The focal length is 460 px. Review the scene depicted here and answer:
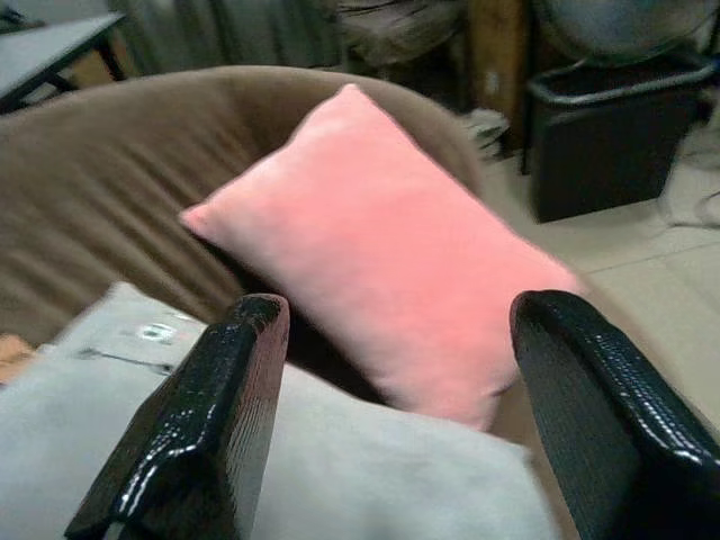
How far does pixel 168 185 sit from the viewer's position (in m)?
0.530

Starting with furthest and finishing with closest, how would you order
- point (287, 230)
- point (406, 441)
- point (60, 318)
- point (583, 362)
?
point (287, 230), point (60, 318), point (406, 441), point (583, 362)

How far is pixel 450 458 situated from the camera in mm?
313

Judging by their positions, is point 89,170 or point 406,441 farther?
point 89,170

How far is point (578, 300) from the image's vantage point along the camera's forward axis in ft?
0.288

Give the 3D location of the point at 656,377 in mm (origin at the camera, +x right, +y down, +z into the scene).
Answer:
(43, 16, 67)

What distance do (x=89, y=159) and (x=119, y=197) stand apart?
5.0 centimetres

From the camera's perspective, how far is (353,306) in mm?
476

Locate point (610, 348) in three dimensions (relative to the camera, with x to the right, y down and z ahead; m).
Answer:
(0.039, 0.013, 0.072)

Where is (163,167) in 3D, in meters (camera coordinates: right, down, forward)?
(-0.230, -0.117, 0.532)

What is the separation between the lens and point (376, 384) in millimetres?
480

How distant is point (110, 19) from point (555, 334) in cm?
123.3

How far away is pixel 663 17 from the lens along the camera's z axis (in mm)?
1075

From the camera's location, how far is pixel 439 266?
48.5 centimetres

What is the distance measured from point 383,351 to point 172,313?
0.201 meters

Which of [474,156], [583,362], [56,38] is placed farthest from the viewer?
[56,38]

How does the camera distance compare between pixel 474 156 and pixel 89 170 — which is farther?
pixel 474 156

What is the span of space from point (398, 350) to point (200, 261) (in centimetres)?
25.1

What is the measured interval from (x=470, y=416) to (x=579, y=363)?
0.412 metres

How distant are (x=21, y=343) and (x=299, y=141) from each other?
0.338 metres

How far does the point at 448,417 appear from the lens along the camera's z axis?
450 millimetres

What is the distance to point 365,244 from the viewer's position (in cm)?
48.9

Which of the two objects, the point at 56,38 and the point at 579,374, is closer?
the point at 579,374
